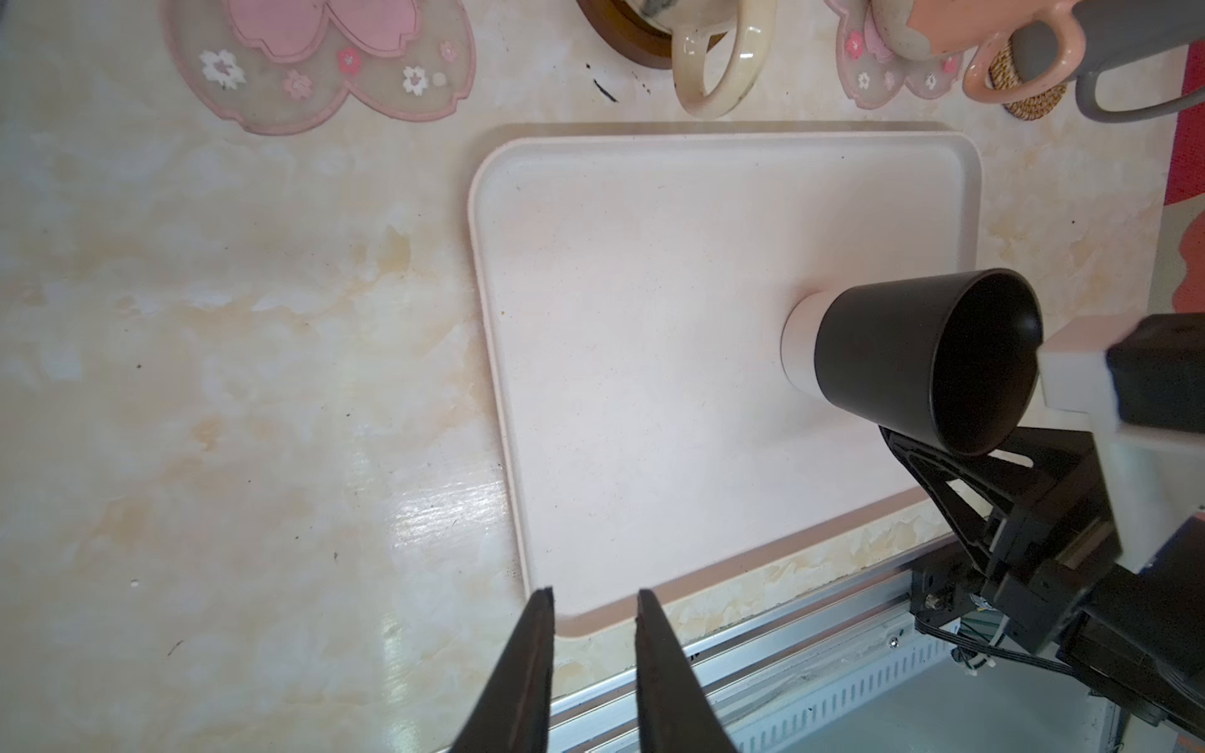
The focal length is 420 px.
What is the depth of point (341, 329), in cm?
20.4
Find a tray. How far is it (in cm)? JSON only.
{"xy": [654, 246], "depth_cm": 24.9}
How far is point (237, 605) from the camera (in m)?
0.207
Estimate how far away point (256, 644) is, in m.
0.212
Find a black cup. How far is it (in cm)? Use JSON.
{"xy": [926, 346], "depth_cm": 20.1}
